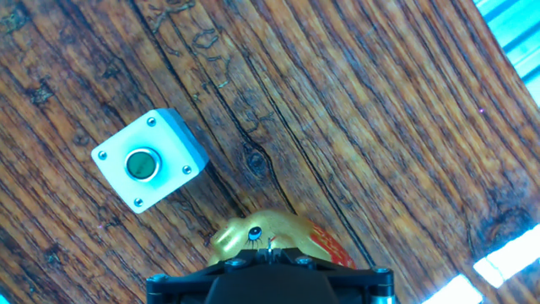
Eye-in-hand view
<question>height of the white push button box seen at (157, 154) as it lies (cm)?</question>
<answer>It stands 8.5 cm high.</answer>
